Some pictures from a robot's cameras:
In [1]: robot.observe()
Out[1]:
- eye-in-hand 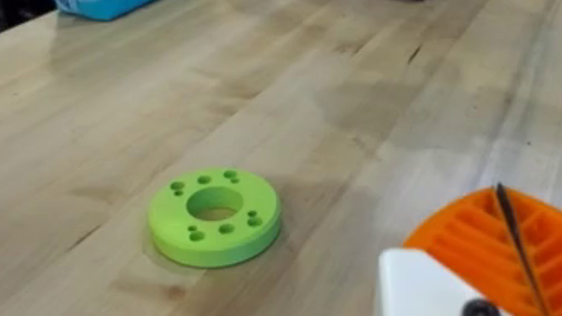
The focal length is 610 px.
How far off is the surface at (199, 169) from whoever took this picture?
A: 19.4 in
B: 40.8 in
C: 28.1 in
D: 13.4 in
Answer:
A
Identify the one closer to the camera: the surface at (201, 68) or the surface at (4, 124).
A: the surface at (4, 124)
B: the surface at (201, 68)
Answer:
A
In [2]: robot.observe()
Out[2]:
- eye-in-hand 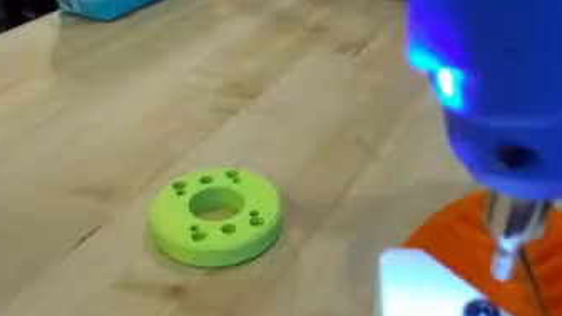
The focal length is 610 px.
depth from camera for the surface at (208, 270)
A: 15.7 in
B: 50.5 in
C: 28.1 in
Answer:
A
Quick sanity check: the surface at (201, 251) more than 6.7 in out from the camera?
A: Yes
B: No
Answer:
A
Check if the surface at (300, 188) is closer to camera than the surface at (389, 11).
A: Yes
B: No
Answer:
A
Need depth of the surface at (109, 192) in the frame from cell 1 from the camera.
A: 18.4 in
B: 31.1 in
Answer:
A
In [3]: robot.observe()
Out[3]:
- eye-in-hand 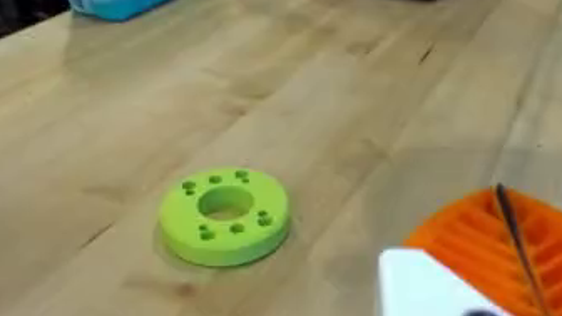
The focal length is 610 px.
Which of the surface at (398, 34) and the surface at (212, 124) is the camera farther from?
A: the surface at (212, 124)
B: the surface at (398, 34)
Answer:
B
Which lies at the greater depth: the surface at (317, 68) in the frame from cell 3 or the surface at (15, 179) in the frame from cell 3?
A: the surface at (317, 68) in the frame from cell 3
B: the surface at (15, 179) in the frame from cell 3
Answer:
A
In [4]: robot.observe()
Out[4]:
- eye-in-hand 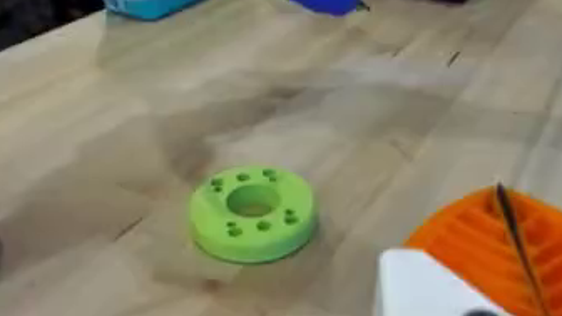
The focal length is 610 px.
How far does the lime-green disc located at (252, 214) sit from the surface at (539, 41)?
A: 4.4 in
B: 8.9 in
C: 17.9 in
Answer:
C
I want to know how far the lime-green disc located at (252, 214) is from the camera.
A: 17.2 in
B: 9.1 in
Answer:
A
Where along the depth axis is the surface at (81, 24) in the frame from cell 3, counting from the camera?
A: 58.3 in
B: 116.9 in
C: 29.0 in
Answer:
C
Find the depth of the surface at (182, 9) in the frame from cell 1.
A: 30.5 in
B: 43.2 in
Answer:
A
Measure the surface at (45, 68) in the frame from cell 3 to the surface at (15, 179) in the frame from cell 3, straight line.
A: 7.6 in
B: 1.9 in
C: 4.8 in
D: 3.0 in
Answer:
A
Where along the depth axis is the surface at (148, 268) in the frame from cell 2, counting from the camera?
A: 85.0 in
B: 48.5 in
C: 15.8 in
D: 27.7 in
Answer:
C
